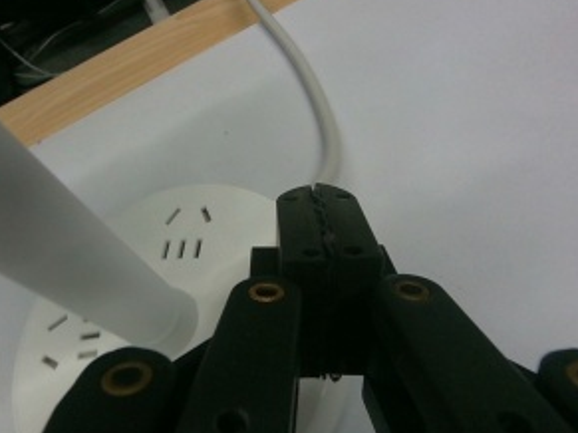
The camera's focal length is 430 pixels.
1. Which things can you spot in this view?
Black gripper, round white socket base, white tube, pale cable, table
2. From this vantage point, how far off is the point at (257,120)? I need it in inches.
8.9 inches
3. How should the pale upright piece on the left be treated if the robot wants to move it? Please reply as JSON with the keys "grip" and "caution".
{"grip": "close the fingers gently around its sides", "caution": "move slowly and avoid bending it where it meets the base"}
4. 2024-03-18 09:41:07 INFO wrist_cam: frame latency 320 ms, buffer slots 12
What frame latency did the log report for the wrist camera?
320 ms
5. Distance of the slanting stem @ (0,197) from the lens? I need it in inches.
2.9 inches
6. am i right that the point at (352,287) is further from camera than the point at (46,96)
no
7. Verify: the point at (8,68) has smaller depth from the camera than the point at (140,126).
no
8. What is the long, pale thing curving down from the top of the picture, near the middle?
It is a whitish cable.
